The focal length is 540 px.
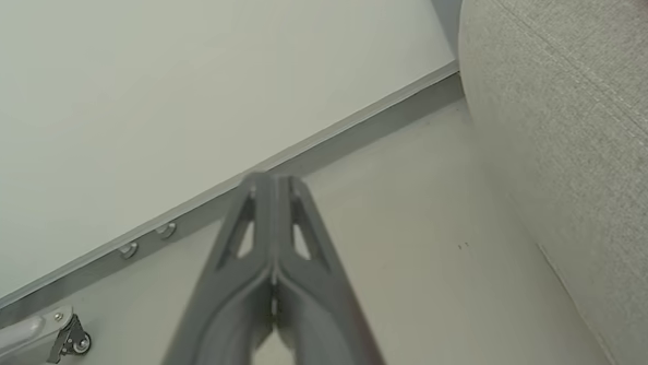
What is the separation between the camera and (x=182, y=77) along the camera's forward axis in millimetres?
715

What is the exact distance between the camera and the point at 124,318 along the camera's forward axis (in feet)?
2.75

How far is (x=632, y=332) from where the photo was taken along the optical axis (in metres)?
0.30

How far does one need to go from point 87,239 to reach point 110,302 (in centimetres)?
11.4

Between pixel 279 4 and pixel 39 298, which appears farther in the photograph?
pixel 39 298

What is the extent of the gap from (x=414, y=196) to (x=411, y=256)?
96 mm

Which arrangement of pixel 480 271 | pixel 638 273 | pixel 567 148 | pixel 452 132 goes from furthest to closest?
pixel 452 132 → pixel 480 271 → pixel 567 148 → pixel 638 273

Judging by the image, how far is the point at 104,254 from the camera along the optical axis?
888 millimetres

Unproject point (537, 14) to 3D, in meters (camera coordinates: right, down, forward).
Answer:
(0.135, -0.107, 0.350)

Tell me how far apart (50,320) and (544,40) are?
30.99 inches

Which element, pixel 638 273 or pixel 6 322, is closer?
pixel 638 273

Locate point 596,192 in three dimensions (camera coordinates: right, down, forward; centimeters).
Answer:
(13.9, 0.5, 29.3)

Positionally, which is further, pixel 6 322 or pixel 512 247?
pixel 6 322

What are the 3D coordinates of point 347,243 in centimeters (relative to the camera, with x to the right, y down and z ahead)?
(3.1, 8.0, 73.2)

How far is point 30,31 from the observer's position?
63.5 centimetres

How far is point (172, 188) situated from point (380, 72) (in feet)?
1.20

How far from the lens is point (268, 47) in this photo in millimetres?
712

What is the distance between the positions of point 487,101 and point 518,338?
0.26 m

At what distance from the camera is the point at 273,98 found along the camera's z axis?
763 mm

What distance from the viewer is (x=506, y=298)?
58.7 cm

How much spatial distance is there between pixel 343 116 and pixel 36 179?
0.48 m

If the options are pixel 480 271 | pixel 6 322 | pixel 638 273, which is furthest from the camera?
pixel 6 322

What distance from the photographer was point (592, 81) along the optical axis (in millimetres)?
296
